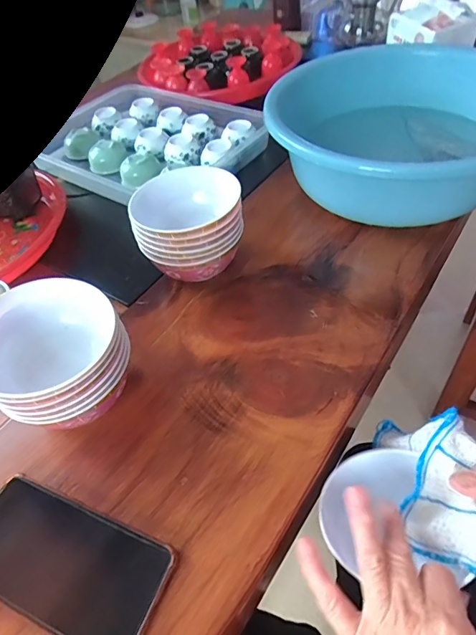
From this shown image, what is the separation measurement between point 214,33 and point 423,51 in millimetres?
557

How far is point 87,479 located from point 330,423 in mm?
204

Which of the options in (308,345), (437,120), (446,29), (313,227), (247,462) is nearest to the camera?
(247,462)

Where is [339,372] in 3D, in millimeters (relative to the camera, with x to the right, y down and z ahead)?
(92, 49, 392)

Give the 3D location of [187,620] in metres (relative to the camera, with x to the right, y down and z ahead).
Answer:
(-0.033, 0.196, 0.281)

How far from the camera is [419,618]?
23.9cm

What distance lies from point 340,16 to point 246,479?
99.4 cm

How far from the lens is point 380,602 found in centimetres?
25.4

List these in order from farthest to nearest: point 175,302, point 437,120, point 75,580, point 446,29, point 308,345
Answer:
point 446,29 > point 437,120 > point 175,302 > point 308,345 > point 75,580

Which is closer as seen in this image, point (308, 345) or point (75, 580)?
point (75, 580)

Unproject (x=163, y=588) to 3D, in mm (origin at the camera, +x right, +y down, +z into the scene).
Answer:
(-49, 180, 289)

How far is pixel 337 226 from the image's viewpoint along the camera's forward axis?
522 mm

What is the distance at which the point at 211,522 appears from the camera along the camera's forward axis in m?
0.32

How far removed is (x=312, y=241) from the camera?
0.52m

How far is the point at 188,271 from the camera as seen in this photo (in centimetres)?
44.8

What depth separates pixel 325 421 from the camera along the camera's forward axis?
1.184 ft

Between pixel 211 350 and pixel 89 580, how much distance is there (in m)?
0.21

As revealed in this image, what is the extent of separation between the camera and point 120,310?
477 mm

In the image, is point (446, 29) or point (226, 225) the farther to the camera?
point (446, 29)

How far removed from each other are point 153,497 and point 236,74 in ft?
2.48

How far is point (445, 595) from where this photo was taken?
252 mm

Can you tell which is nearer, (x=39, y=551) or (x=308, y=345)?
(x=39, y=551)

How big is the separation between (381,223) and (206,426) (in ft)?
1.00
